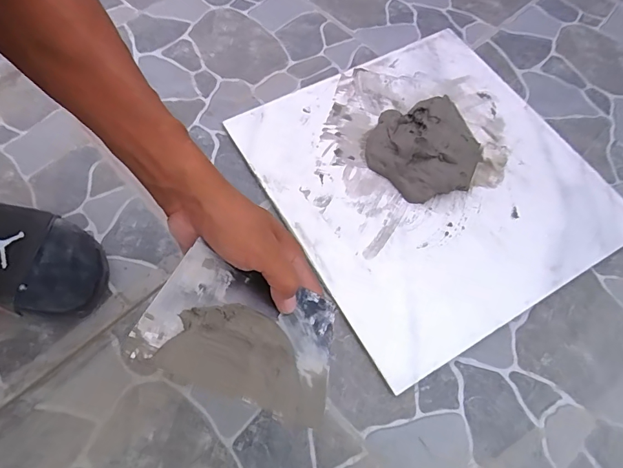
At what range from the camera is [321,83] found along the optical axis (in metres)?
0.579

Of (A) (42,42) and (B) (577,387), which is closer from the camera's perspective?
(A) (42,42)

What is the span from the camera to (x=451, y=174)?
0.488 m

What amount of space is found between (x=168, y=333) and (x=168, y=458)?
0.632 ft

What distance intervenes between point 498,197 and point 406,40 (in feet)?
0.946

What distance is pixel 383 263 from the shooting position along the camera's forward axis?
0.464 m

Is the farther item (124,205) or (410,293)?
(124,205)

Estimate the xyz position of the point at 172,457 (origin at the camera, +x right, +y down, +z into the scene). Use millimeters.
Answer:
(-128, 206, 378)

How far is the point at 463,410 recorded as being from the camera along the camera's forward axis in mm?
404

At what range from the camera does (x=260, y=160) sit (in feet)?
1.676

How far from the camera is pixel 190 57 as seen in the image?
60.0cm

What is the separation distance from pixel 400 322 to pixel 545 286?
173 millimetres

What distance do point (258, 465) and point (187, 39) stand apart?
0.571 metres

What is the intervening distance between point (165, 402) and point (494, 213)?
421 mm

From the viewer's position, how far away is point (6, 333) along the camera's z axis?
421mm

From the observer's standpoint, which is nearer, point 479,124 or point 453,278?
point 453,278

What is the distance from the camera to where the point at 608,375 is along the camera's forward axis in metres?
0.419

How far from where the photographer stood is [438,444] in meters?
0.389

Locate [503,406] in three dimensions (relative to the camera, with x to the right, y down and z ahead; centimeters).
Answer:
(19.0, 17.1, 40.7)

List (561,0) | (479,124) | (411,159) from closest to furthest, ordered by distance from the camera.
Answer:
(411,159) < (479,124) < (561,0)

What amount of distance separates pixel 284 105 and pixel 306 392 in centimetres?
39.4

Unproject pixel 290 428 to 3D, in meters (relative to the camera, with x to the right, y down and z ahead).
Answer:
(-0.020, 0.186, 0.392)

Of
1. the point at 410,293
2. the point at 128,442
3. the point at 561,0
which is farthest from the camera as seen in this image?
the point at 561,0
